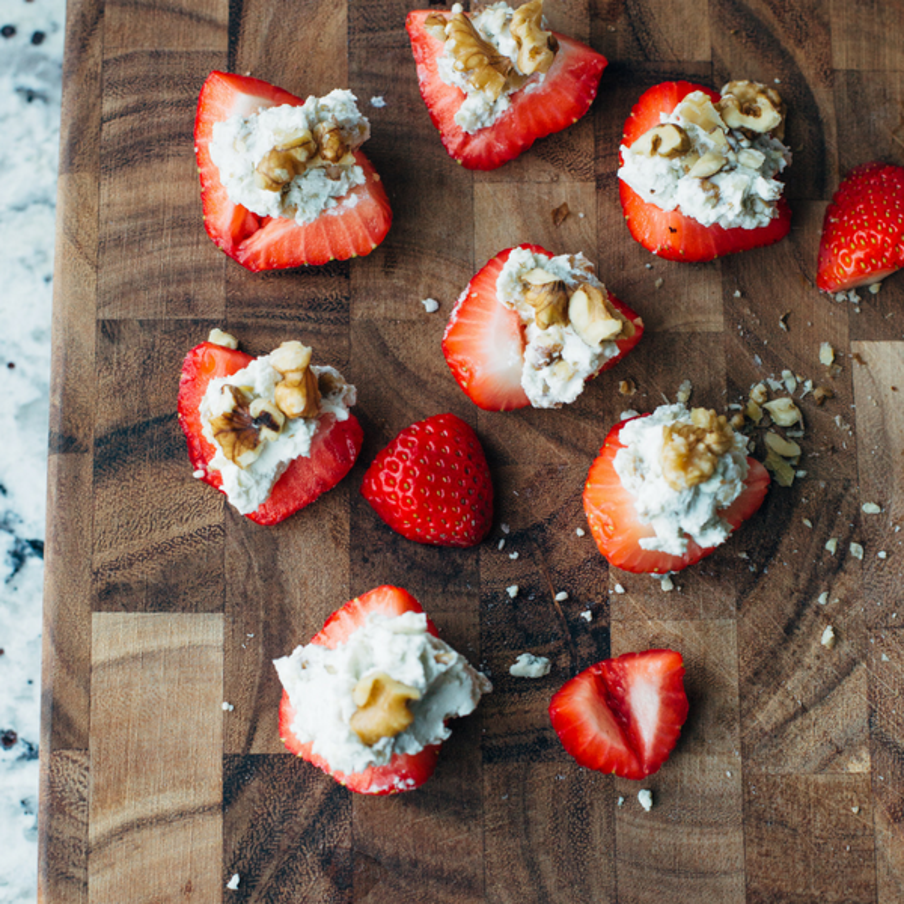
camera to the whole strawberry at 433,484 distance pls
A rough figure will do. roughly 26 cm
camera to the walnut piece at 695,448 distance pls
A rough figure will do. roughly 25 cm
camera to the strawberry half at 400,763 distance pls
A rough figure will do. roughly 25 cm
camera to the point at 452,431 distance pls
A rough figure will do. roughly 26 cm
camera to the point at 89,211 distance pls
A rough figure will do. roughly 26 cm
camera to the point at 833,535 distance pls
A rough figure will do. roughly 27 cm
